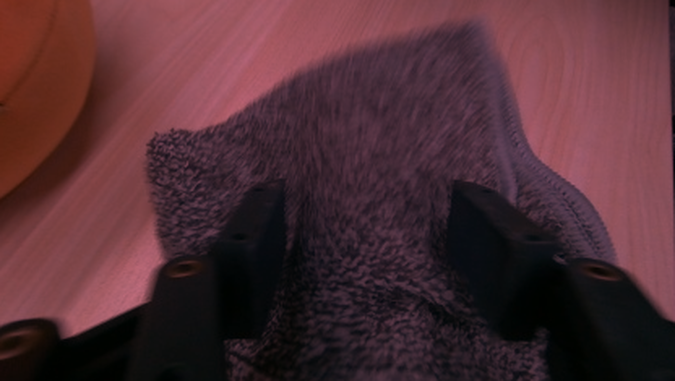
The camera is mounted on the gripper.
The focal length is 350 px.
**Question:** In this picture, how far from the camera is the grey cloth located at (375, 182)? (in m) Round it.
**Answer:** 0.11m

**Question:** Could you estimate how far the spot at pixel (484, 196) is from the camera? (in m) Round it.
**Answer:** 0.09m

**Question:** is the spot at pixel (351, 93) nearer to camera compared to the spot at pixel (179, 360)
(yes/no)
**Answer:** no

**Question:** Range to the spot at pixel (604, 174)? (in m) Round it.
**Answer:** 0.14m

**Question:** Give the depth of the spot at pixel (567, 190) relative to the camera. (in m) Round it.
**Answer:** 0.12m

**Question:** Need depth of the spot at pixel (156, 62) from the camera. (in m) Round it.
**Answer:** 0.17m

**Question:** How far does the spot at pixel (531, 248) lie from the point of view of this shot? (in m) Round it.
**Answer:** 0.07m

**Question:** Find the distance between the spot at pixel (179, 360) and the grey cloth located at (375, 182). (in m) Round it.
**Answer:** 0.08m

